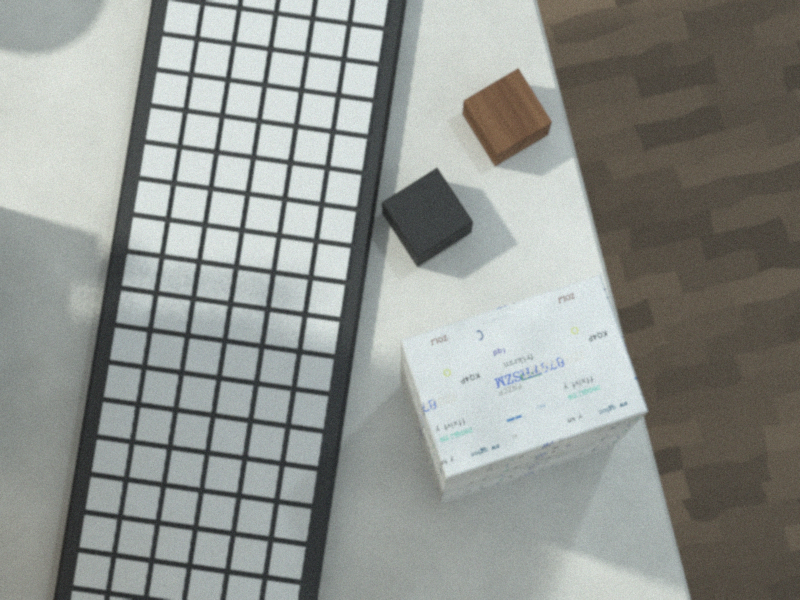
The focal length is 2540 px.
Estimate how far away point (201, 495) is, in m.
1.268
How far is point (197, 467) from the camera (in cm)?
126.7
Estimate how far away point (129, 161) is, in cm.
129.3
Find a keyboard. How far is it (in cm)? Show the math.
Location: (232, 301)
Edges: (105, 281), (359, 319)
Span in pixels = sqrt((359 - 105)^2 + (319 - 281)^2) = 257 px
Real span: about 13.0 cm
Distance from the camera = focal length * real span / span in pixels = 2540 * 13.0 / 257 = 128.5 cm
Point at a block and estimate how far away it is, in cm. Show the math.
Location: (506, 117)
Edges: (488, 86), (525, 148)
Span in pixels = sqrt((525 - 488)^2 + (148 - 86)^2) = 72 px
Real span: about 3.8 cm
Distance from the camera = focal length * real span / span in pixels = 2540 * 3.8 / 72 = 134.1 cm
